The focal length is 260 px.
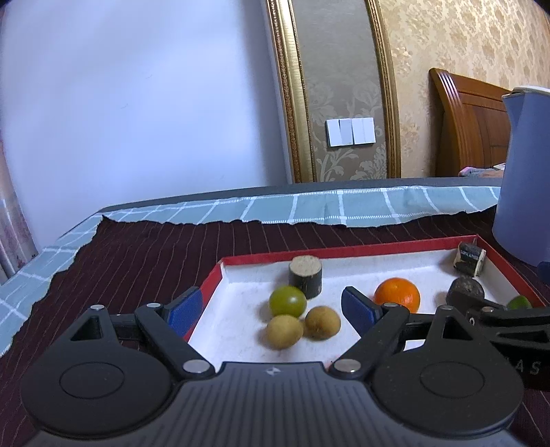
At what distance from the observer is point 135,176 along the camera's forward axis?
84.4cm

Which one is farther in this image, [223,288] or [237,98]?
[237,98]

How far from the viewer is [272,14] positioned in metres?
0.59

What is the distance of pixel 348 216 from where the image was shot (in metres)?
0.42

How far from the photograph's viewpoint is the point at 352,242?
1.100 feet

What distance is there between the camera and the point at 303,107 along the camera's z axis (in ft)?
2.37

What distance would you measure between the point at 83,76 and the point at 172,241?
847 mm

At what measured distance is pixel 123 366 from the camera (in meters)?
0.05

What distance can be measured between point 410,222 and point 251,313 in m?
0.27

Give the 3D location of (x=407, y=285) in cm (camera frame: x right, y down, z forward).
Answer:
(11.7, 4.9, 19.7)

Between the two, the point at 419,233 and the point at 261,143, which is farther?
the point at 261,143

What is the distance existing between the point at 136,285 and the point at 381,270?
31.4cm

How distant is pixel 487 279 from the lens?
0.687 feet

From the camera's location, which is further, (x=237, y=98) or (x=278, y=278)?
(x=237, y=98)

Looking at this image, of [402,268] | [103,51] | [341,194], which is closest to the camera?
[402,268]

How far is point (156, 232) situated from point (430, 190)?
55.3 cm

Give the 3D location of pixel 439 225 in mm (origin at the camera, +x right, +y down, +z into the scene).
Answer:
(253, -5, 332)

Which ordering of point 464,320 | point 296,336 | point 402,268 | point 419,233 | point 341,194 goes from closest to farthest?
point 464,320, point 296,336, point 402,268, point 419,233, point 341,194

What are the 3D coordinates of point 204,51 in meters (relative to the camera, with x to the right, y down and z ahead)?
(-0.230, -0.601, 0.701)

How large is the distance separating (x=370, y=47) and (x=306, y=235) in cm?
75.3

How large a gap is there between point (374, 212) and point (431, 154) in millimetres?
741

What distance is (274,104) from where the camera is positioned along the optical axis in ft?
2.64

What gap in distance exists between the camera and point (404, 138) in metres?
0.87
